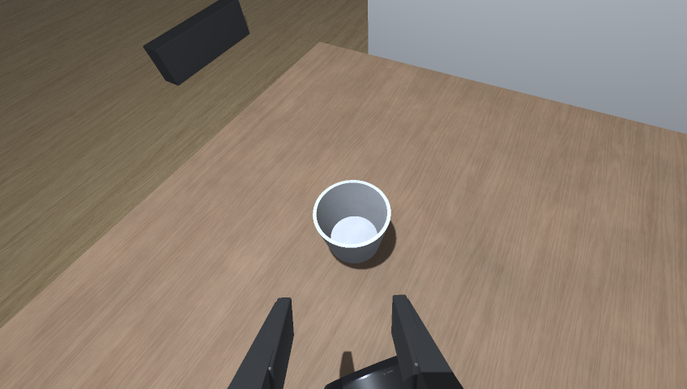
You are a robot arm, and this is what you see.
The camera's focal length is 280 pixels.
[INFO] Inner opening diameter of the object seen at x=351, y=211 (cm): 6.1
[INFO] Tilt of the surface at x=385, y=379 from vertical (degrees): 74
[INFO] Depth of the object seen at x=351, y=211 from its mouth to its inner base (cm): 5.1
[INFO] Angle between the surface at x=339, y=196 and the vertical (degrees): 8
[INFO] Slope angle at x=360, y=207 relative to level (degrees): 82
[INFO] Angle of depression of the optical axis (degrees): 56
